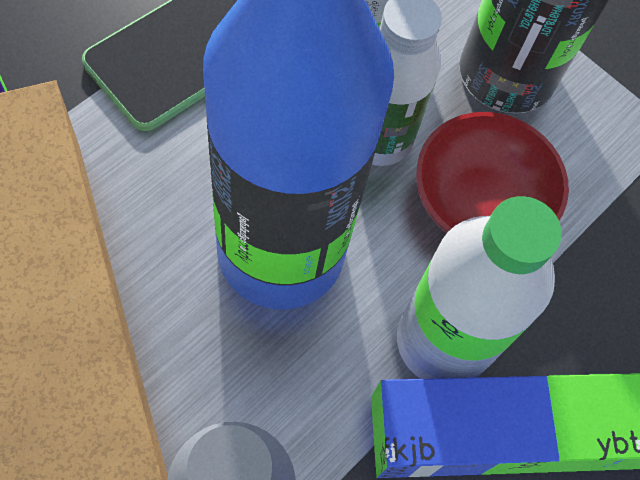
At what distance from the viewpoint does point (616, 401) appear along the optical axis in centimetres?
45.1

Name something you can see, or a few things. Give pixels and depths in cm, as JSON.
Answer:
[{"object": "phone", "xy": [157, 60], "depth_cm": 54.8}]

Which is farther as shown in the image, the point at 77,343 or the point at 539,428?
the point at 539,428

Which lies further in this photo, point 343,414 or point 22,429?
point 343,414

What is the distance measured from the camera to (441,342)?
0.427 metres

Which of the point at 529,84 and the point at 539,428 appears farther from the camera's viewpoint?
the point at 529,84

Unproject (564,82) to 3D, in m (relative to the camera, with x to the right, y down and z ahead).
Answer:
(0.163, -0.105, 0.577)

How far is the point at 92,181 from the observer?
0.520m

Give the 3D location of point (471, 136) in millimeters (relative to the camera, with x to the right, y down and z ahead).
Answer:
(95, -65, 540)

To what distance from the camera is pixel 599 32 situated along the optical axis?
597mm

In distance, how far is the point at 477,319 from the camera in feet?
1.266

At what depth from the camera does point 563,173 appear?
0.519m

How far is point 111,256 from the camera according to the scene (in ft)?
1.648

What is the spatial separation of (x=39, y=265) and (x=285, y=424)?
0.156m

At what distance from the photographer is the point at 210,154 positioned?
0.385m

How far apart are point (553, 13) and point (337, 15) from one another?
217mm

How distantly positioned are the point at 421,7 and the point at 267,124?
0.160 m

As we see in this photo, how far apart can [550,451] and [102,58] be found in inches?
13.96
